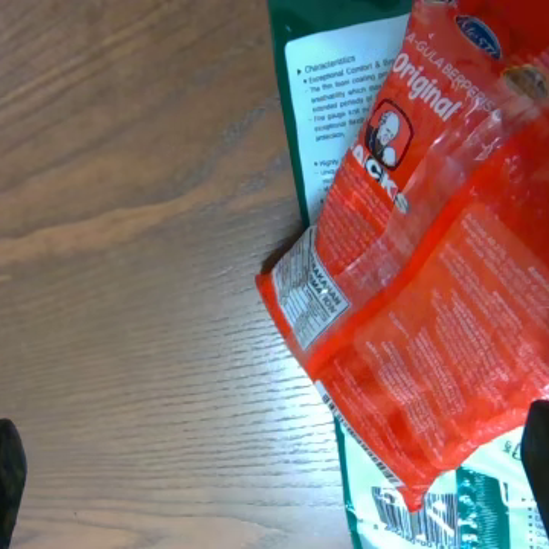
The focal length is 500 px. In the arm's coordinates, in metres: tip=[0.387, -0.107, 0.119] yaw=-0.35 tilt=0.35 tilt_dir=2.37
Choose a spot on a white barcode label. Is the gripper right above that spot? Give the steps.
White barcode label: pixel (311, 298)
Spot straight below the gripper: (330, 322)
Gap right in the picture ≈ -0.007 m
Gap up in the picture ≈ 0.006 m
Picture right, in the arm's axes = (cos(yaw), sin(yaw)) = (cos(-0.35), sin(-0.35)) = (0.939, -0.343)
Picture up, in the arm's axes = (-sin(yaw), cos(yaw)) = (0.343, 0.939)
Move = gap right * picture right + gap up * picture up = -0.007 * (0.939, -0.343) + 0.006 * (0.343, 0.939) = (-0.005, 0.008) m
Goal = tip + move = (0.387, -0.107) + (-0.005, 0.008) = (0.382, -0.099) m
Distance to move = sqrt((-0.005)^2 + 0.008^2) = 0.009 m
Lined up (within 0.02 m)? 0.009 < 0.02, so yes
